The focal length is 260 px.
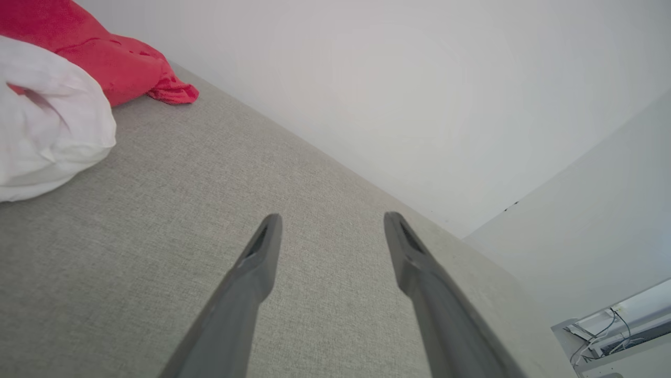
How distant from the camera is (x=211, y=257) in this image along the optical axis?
200 millimetres

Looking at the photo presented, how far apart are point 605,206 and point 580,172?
23.6cm

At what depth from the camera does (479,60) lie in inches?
20.47

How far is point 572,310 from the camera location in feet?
4.108

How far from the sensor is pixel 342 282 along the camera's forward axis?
25.3 centimetres

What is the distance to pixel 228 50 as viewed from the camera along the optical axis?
0.502 meters

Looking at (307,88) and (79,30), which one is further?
(307,88)

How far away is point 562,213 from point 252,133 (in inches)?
41.81

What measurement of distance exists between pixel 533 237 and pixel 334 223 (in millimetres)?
997

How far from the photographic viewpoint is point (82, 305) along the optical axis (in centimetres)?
14.2

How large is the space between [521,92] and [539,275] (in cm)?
92.2

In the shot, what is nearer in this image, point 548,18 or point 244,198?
point 244,198

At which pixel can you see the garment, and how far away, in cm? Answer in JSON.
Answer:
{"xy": [105, 58], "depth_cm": 22.6}

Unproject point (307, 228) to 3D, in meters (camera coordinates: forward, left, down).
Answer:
(0.278, 0.028, 0.050)

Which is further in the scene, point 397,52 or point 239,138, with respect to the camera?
point 397,52

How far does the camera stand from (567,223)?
901 mm

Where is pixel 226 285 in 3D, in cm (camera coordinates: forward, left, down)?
(6.8, 2.8, 2.7)

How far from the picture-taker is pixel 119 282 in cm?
15.8
